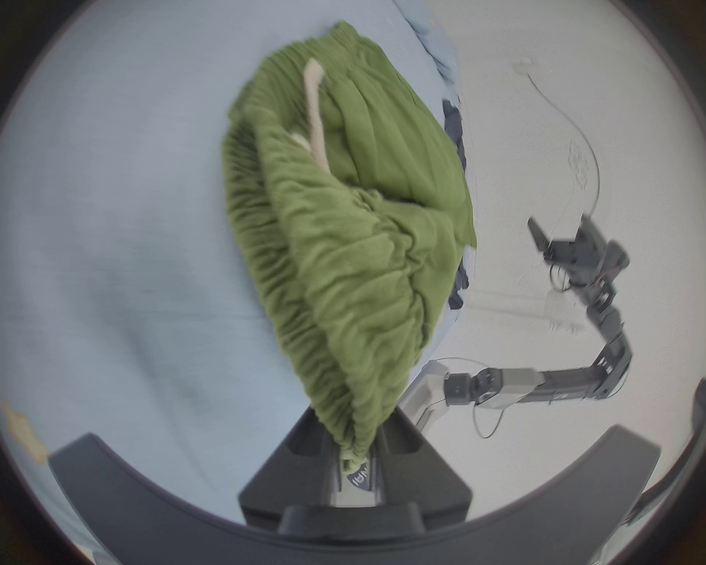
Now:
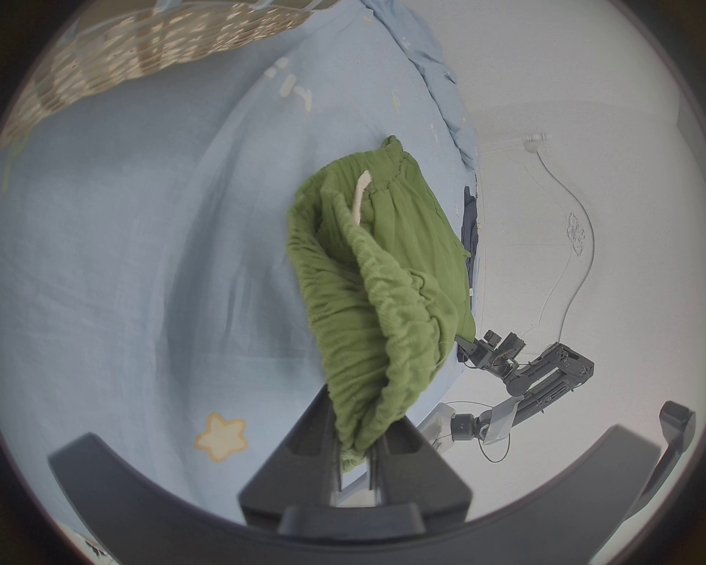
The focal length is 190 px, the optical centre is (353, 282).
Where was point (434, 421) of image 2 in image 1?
[422, 384]
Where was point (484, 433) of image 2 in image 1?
[484, 399]
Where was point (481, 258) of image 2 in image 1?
[472, 189]
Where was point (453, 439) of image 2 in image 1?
[448, 404]
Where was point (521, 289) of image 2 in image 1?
[519, 223]
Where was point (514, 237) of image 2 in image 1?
[509, 164]
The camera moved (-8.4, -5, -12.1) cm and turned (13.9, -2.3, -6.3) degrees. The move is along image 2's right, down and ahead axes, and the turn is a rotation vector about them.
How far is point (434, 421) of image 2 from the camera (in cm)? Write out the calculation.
Same point in image 1: (422, 384)
Lens distortion: too large to triangulate
Depth by eye ≈ 43.5 cm
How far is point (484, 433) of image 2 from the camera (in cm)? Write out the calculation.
Same point in image 1: (484, 399)
Lens distortion: too large to triangulate
Depth by eye ≈ 37.0 cm
